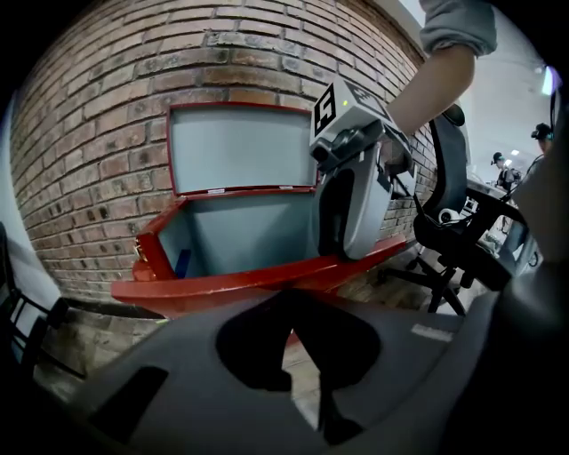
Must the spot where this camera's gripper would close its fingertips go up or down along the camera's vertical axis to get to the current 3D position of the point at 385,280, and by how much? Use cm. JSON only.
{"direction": "down", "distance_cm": 28.8}

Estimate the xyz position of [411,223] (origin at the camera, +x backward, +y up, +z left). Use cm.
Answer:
(-85.2, 1.9, -101.3)

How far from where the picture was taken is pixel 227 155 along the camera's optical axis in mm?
283

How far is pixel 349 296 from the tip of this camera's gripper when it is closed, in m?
0.667

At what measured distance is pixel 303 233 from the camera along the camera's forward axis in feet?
1.390

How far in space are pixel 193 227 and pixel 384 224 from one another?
866 millimetres

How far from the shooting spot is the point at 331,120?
0.120m

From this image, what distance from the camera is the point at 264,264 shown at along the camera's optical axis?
422 mm

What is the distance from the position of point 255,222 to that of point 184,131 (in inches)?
11.11

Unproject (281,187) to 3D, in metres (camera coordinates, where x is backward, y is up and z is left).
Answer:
(-0.330, 0.098, 0.012)

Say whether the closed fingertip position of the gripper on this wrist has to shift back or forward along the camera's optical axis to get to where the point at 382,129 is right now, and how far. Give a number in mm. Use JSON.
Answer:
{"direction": "back", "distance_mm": 21}

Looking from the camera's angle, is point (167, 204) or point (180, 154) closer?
point (180, 154)

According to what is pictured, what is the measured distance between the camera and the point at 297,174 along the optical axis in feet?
1.192

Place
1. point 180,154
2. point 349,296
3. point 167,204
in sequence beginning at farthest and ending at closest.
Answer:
point 349,296 → point 167,204 → point 180,154

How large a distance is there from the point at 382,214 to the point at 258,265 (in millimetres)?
382

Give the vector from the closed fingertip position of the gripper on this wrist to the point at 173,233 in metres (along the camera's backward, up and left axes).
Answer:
(-0.098, 0.039, 0.219)

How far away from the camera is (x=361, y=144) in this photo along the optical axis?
0.112 meters

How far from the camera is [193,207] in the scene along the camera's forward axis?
10.71 inches

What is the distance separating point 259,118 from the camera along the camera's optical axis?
26.6 centimetres

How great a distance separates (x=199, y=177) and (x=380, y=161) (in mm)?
349

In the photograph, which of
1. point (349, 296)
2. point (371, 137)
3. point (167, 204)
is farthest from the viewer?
point (349, 296)

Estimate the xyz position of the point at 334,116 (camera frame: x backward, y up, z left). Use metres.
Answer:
(-0.114, 0.116, -0.051)

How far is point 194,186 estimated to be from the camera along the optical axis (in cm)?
28.2

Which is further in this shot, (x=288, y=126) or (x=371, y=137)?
(x=288, y=126)

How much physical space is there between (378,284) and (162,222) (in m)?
0.960

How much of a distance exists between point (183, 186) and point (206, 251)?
0.181 meters

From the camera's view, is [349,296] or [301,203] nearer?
[301,203]
